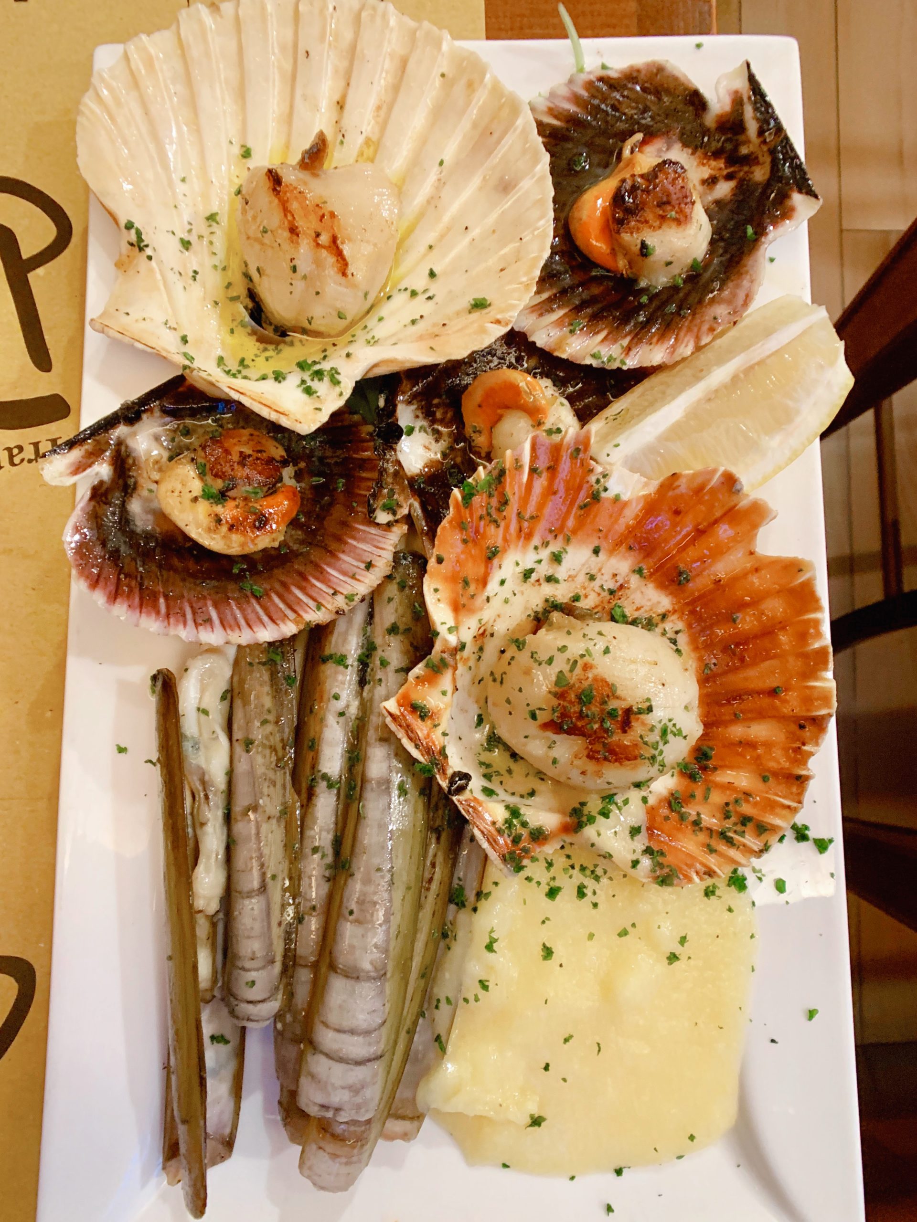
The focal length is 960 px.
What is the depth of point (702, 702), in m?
0.233
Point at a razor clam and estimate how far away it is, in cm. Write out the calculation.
Location: (370, 885)
Opposite edges: (302, 1168), (405, 553)
Size in the image = √((405 − 302)² + (1168 − 553)²) = 624 px
Actual size ≈ 14.2 cm
Depth = focal length × actual size / size in the image = 960 × 14.2 / 624 = 21.8 cm
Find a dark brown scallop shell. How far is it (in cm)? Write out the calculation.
Location: (197, 573)
Opposite edges: (46, 478), (393, 549)
Size in the image = √((393 − 46)² + (549 − 478)²) = 354 px
Actual size ≈ 8.2 cm
Depth = focal length × actual size / size in the image = 960 × 8.2 / 354 = 22.2 cm
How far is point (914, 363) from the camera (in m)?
0.283
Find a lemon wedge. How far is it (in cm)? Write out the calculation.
Location: (734, 400)
Opposite edges: (597, 461), (841, 351)
Size in the image = √((841 − 597)² + (461 − 351)²) = 268 px
Actual size ≈ 6.4 cm
Depth = focal length × actual size / size in the image = 960 × 6.4 / 268 = 22.9 cm
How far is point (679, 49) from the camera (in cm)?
24.3
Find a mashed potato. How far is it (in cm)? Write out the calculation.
Location: (592, 1018)
Opposite edges: (440, 1123), (751, 908)
Size in the image = √((751 − 440)² + (1123 − 908)²) = 378 px
Actual size ≈ 9.1 cm
Depth = focal length × actual size / size in the image = 960 × 9.1 / 378 = 23.1 cm
